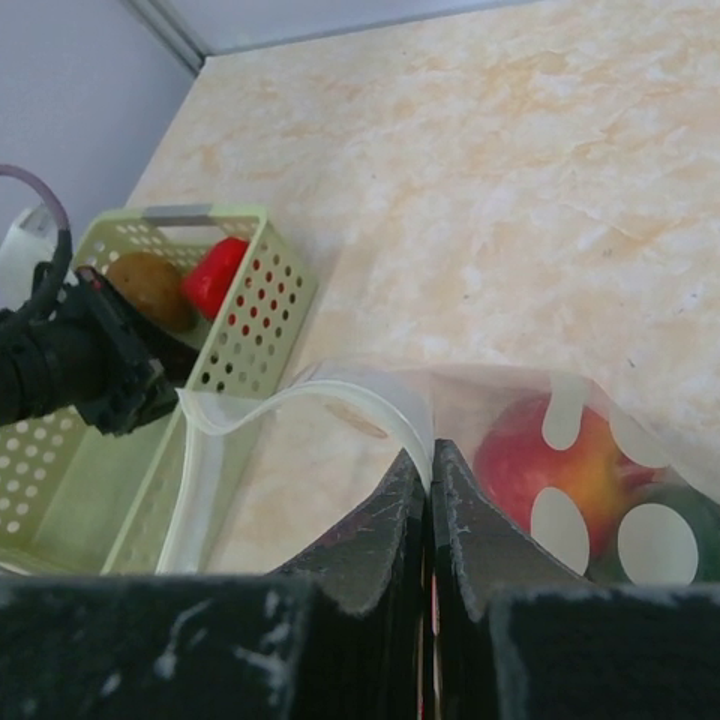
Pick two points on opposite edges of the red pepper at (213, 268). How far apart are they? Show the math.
Real size: about 5.6 cm
Edges: (197, 306), (227, 238)
Size in pixels = sqrt((227 - 197)^2 + (306 - 238)^2) = 74 px
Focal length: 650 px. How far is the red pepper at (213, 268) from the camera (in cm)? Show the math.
Depth = focal length * real size / size in pixels = 650 * 5.6 / 74 = 49.2 cm
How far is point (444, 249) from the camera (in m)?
0.489
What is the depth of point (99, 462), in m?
0.537
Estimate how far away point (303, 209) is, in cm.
57.9
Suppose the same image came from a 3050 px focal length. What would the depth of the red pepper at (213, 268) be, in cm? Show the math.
Depth = focal length * real size / size in pixels = 3050 * 5.6 / 74 = 230.8 cm
